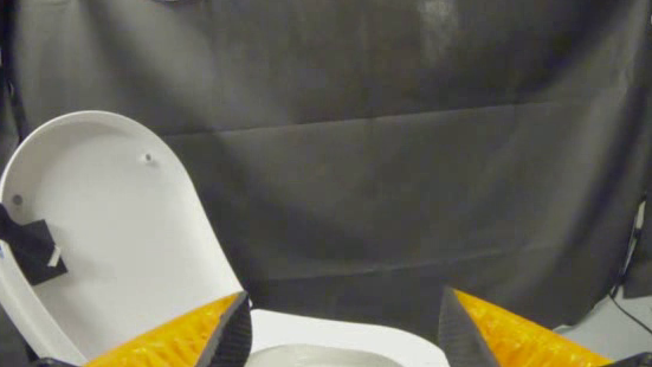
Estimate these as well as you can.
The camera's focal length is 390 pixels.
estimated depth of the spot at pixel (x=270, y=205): 807 millimetres
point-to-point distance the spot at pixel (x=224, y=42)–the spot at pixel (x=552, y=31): 713 millimetres
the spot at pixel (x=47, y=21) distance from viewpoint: 649 millimetres
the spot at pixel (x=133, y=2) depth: 671 millimetres
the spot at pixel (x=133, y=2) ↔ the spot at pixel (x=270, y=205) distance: 587 millimetres
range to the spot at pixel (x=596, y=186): 791 millimetres
